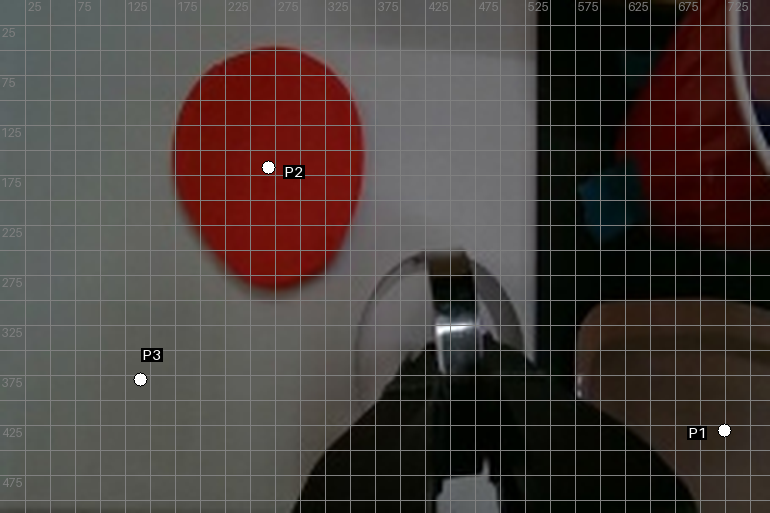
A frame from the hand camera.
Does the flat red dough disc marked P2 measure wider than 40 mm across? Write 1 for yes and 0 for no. 1
